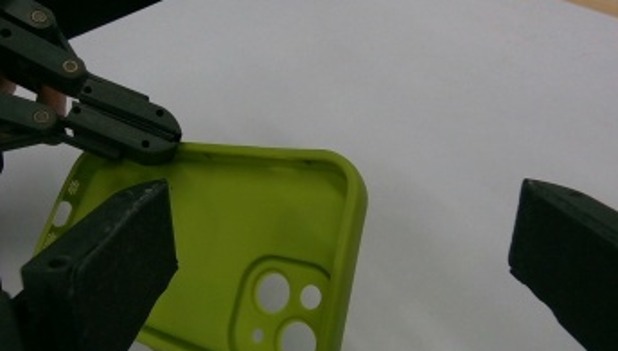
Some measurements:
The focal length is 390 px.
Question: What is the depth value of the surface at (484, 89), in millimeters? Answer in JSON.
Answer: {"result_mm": 300}

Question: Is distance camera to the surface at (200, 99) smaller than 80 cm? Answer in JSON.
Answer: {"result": true}

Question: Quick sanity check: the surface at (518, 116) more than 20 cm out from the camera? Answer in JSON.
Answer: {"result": true}

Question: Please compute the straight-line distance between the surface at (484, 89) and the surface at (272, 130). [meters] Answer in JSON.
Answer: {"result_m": 0.167}

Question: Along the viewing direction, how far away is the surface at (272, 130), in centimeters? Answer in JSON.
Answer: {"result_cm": 30.4}

